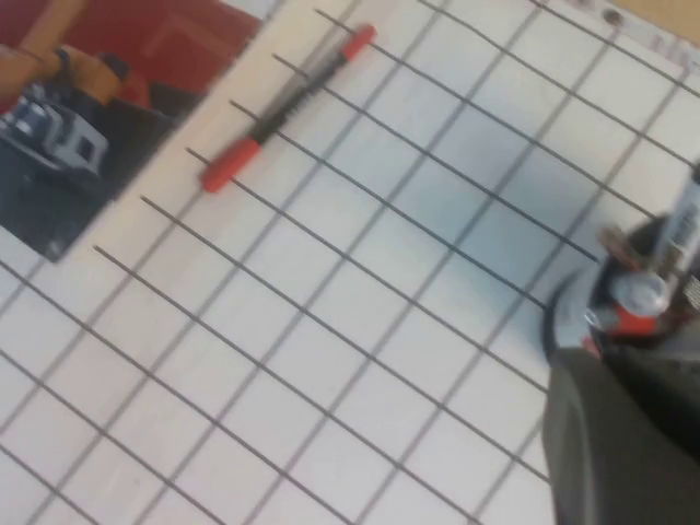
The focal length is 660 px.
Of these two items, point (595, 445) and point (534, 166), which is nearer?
point (595, 445)

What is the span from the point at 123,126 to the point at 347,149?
0.128 metres

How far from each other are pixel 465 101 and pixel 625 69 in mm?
96

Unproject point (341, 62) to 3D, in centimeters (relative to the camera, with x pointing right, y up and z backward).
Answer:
(0.0, 12.7, -40.7)

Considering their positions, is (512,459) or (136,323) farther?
(136,323)

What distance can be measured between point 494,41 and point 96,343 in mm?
298

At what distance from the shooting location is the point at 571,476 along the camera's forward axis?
4.09 inches

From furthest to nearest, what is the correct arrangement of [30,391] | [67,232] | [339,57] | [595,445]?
1. [339,57]
2. [30,391]
3. [67,232]
4. [595,445]

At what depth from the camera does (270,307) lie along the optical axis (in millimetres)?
382

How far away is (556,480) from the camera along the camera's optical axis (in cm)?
11.2

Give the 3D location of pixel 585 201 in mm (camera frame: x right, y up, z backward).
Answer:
(141, 39, -384)

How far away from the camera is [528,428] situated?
1.184 ft

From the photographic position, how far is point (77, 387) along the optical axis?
1.236ft

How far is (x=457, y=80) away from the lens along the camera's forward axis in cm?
40.4

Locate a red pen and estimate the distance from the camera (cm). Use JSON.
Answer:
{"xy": [287, 107], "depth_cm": 40.4}

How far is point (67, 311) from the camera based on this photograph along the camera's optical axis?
38.6cm

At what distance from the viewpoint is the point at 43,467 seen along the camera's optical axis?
0.368 metres

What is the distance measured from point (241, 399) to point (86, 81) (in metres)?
0.198
